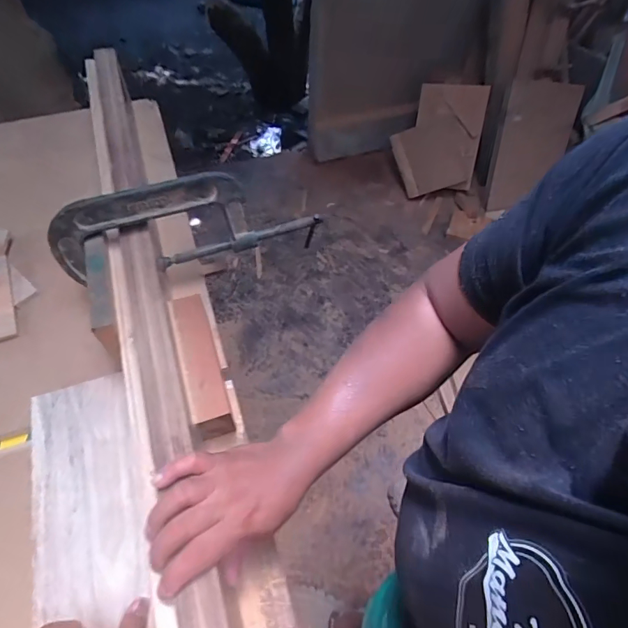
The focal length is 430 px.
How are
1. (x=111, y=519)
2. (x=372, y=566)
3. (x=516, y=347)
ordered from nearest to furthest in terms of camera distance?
(x=516, y=347) → (x=111, y=519) → (x=372, y=566)

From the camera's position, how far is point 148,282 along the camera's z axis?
0.484 m

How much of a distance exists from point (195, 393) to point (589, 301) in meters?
0.375

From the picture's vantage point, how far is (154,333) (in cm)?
45.5

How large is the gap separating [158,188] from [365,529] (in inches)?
46.00

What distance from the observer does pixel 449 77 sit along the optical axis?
207.4 cm

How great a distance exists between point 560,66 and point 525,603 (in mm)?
2082

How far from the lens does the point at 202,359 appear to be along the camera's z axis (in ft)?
1.612

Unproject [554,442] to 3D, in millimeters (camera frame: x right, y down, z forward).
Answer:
(124, 66, 228)

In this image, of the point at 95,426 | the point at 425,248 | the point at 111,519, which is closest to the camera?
the point at 111,519

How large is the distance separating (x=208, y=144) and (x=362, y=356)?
8.154ft

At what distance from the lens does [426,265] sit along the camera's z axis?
6.052ft

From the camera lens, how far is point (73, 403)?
20.00 inches

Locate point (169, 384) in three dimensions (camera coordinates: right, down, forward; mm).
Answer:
(-145, 69, 425)

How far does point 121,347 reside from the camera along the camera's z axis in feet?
1.519

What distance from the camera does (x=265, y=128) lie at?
8.928 ft

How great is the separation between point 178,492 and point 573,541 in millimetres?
287

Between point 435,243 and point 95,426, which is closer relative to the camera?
point 95,426

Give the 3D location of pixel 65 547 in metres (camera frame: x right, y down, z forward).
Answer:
(-0.251, 0.235, 0.434)

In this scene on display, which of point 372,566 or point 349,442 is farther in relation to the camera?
point 372,566

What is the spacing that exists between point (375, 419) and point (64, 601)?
34.3 centimetres

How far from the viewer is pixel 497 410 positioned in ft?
0.866

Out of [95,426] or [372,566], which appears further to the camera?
[372,566]
